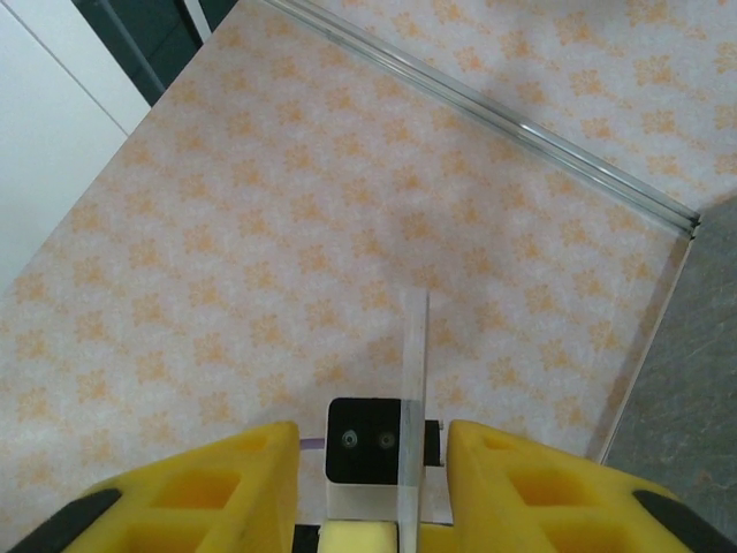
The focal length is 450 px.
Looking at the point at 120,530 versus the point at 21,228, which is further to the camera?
the point at 21,228

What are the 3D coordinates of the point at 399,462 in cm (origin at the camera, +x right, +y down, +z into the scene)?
(1.2, 9.1, 21.5)

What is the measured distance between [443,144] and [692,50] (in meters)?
0.382

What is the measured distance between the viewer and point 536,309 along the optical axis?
2.511ft

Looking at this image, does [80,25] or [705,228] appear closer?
[705,228]

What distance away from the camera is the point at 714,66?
55.9 cm

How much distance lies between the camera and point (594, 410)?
733mm

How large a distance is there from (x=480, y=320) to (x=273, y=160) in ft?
1.495

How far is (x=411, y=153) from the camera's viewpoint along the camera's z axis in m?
0.817

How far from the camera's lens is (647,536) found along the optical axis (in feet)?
0.179

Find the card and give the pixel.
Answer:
[413,381]

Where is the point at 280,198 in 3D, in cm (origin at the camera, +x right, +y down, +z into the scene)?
(-16.1, -12.9, 78.4)

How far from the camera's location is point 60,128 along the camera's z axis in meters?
1.822

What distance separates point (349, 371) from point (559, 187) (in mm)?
500

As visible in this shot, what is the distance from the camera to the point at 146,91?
2.213 m

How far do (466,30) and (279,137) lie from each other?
1.189 ft

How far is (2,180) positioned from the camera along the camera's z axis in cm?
170.4

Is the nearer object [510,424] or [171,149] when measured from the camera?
[510,424]
